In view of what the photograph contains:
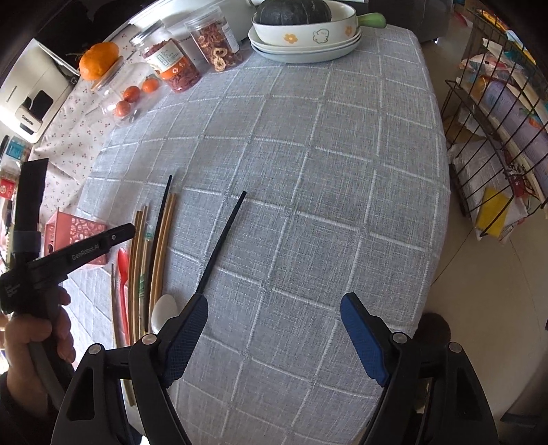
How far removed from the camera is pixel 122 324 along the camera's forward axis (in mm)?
227

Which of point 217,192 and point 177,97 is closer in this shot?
point 217,192

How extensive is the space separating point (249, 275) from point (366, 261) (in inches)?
4.20

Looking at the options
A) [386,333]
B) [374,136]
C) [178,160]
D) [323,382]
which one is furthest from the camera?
[178,160]

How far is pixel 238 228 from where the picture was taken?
20.5cm

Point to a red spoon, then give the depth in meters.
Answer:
(122, 270), 0.232 meters

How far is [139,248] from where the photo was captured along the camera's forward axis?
0.755 ft

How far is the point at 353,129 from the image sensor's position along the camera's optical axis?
192mm

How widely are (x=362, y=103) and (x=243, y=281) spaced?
23.9 centimetres

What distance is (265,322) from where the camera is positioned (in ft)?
0.602

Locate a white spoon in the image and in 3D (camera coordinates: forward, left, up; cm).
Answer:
(164, 308), at (20.3, 12.3, -7.5)

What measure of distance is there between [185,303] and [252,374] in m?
0.103

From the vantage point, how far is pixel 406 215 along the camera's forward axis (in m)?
0.168

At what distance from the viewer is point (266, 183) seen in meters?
0.206

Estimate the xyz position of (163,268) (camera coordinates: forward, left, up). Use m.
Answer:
(0.218, 0.129, -0.032)

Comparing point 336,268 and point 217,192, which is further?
point 217,192

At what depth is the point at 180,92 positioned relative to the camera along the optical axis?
272 millimetres

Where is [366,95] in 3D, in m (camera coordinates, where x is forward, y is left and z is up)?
(0.193, -0.111, 0.176)

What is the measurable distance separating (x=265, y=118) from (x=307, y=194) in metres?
0.111

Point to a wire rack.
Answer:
[497,137]
